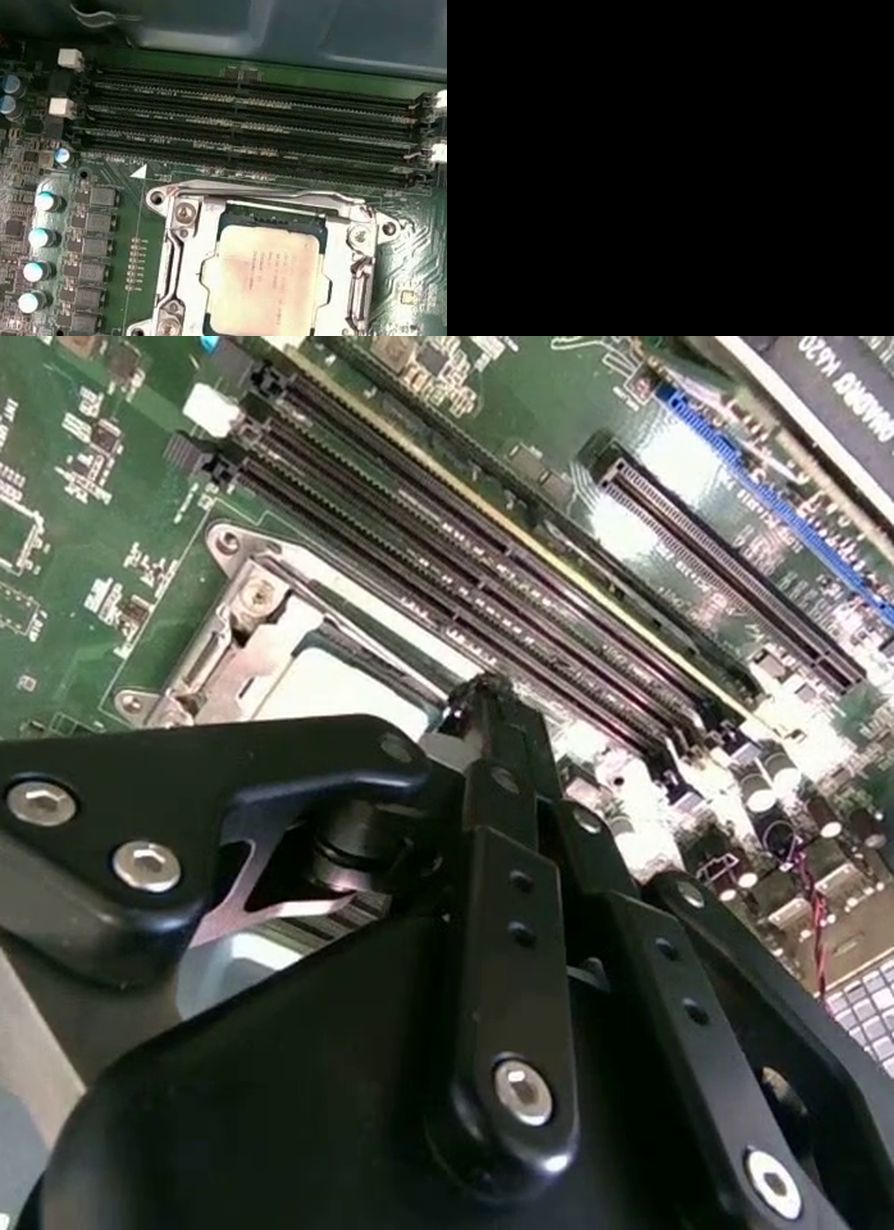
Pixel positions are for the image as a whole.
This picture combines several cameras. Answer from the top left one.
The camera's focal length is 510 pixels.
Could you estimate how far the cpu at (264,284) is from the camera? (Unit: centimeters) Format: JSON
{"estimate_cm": 19.7}
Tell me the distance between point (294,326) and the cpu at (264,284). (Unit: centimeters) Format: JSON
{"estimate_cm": 2.0}
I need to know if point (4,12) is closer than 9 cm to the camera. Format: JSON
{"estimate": false}
